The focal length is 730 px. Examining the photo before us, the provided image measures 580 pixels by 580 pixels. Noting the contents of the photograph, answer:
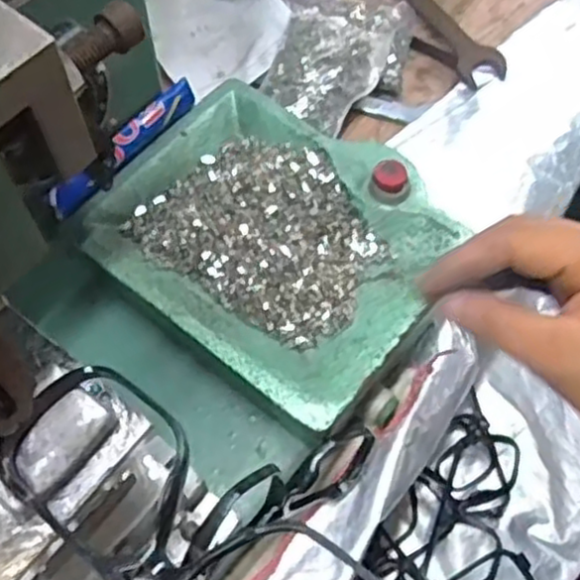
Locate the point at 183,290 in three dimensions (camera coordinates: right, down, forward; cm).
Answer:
(-6.0, 0.1, 41.0)

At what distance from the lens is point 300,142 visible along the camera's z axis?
46.7 centimetres

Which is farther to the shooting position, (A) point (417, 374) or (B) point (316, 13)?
(B) point (316, 13)

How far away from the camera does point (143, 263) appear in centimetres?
41.7

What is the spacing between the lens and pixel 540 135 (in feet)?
1.93

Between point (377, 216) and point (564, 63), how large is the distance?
1.045 ft

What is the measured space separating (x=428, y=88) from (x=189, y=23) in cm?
20.9

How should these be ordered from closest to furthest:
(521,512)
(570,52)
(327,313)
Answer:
(327,313)
(521,512)
(570,52)

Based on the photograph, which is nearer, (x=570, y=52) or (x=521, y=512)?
(x=521, y=512)

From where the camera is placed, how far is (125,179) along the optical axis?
441 mm

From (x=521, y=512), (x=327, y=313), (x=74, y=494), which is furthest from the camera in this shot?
(x=521, y=512)

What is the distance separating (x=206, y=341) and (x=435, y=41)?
1.237 feet

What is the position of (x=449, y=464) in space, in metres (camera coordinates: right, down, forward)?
(0.126, 0.137, 0.576)

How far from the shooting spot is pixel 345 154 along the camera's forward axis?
1.514ft

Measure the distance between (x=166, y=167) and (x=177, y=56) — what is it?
0.19 metres

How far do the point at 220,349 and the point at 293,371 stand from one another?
1.60 inches

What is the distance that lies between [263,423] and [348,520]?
0.08m

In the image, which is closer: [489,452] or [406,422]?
[406,422]

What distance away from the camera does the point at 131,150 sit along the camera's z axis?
44.6 centimetres

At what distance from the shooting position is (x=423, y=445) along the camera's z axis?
44.2 centimetres

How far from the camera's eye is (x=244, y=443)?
0.40 m

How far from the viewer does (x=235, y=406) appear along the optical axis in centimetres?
40.8

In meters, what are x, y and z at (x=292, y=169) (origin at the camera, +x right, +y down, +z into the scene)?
(0.002, -0.075, 0.448)
